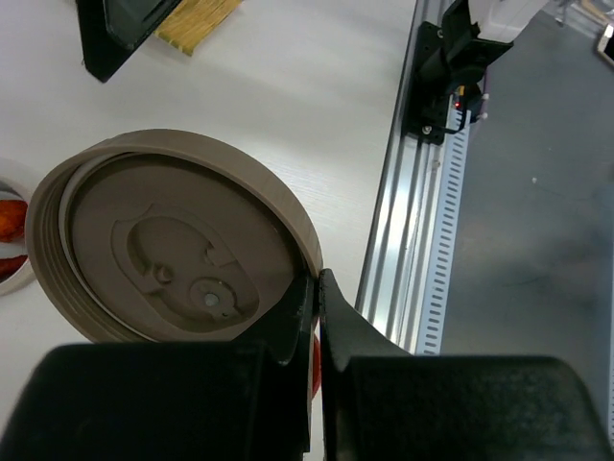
Q1. camera to pixel (162, 285) distance pls
No need to be exact.
A1. ~17 cm

Q2. I'd like the distance from the camera to the box @ (12, 278). No need to be exact.
A2. ~33 cm

Q3. Distance of pixel (360, 14) from the lens? No need to be exact.
A3. ~57 cm

Q4. Tell me by how much pixel (347, 212) is farther from the camera than pixel (115, 217). No need to be exact.
A4. ~37 cm

